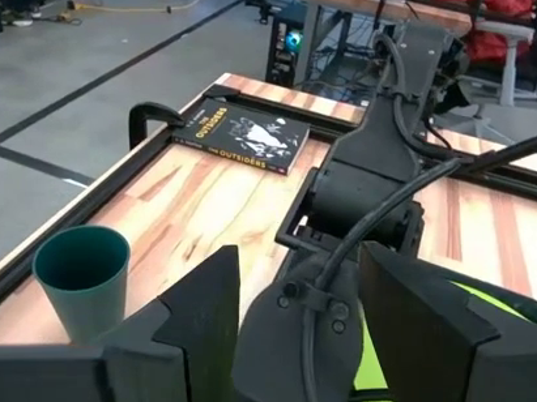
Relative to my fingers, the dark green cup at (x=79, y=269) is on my left.
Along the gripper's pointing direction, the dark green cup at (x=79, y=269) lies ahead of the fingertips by 269 millimetres.
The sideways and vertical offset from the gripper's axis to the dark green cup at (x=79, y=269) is 190 millimetres to the left and 163 millimetres down.
